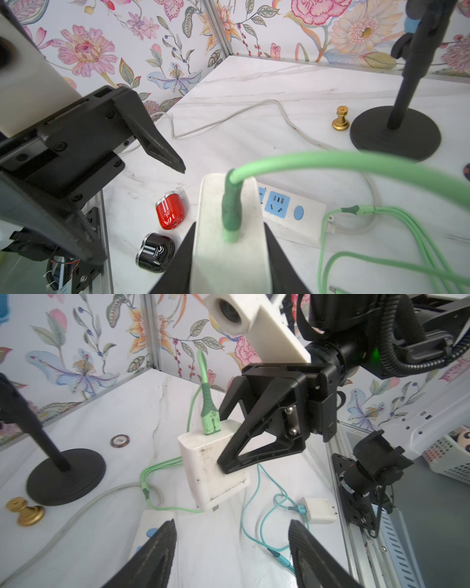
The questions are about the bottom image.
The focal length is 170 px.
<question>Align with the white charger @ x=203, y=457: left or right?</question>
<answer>left</answer>
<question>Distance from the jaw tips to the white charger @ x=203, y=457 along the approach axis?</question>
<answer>3.4 centimeters</answer>
